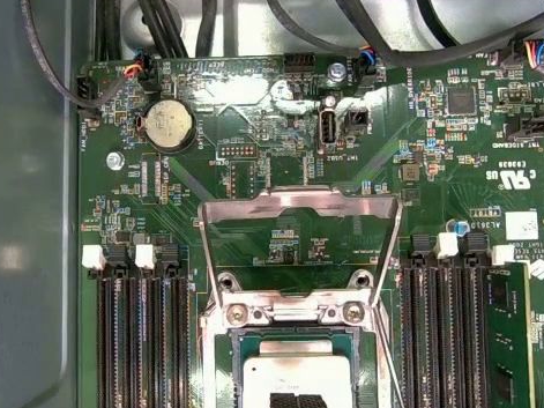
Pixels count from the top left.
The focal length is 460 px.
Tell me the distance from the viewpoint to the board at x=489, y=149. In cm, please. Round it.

19

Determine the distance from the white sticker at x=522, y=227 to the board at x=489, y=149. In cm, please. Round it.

3

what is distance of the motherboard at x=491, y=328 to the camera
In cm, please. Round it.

18

